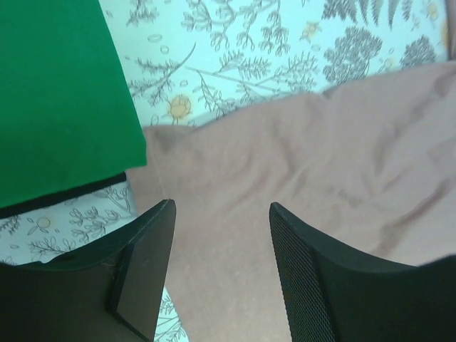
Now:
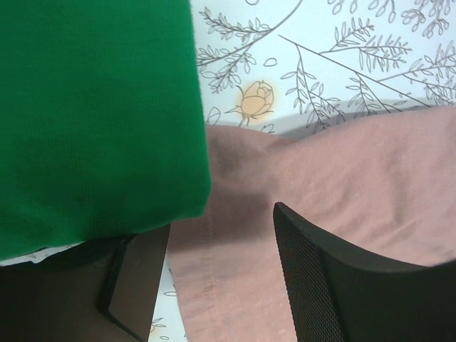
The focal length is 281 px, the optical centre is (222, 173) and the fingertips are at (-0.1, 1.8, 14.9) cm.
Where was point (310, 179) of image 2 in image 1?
[222, 149]
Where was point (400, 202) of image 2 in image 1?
[289, 157]
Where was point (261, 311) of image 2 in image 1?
[217, 257]
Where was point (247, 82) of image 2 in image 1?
[171, 97]
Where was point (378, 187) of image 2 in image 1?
[272, 149]
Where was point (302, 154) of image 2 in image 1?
[212, 133]
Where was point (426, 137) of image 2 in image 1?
[292, 113]
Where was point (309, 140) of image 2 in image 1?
[215, 124]
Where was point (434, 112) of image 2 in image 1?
[295, 97]
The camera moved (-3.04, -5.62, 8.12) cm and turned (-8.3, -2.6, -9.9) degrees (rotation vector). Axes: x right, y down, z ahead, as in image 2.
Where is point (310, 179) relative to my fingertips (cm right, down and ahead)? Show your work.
Match in image 1: (222, 149)
Lens distortion: small
With the camera's turn undone = (222, 149) rotated by (8.3, 2.6, 9.9) degrees = (243, 109)
Parallax in y = 109 - 179 = -70 px
Pixels from centre = 109 - 173 = -64 px
Depth = (focal length × move down - pixels from centre × move ahead) / parallax = (281 × (-5.62) - (-64) × 8.12) / (-70) = (-1579.22 - (-519.68)) / (-70) = -1059.54 / (-70) = 15.1 cm
Right of the camera = (x - centre x) × depth / focal length = (310 - 222) × 15.1 / 281 = 4.7 cm
Down from the camera = (y - centre y) × depth / focal length = (179 - 173) × 15.1 / 281 = 0.3 cm
From the fingertips = (right, down, depth) - fingertips = (4.7, 0.3, 15.1) - (-0.1, 1.8, 14.9) = (4.8, -1.5, 0.2) cm
If I closed now, would that point be between the fingertips? maybe
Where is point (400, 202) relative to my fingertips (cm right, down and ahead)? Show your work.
Match in image 1: (289, 157)
Lens distortion: small
With the camera's turn undone = (289, 157) rotated by (8.3, 2.6, 9.9) degrees = (309, 129)
Parallax in x = 309 - 400 = -91 px
Pixels from centre = 309 - 222 = 87 px
Depth = (focal length × move right - pixels from centre × move ahead) / parallax = (281 × (-3.04) - 87 × 8.12) / (-91) = (-854.24 - 706.44) / (-91) = -1560.68 / (-91) = 17.2 cm
Right of the camera ≈ 11.1 cm
Down from the camera ≈ 1.8 cm
From the fingertips = (right, down, depth) - fingertips = (11.1, 1.8, 17.2) - (-0.1, 1.8, 14.9) = (11.2, 0.0, 2.3) cm
If I closed now, would that point be between the fingertips? no
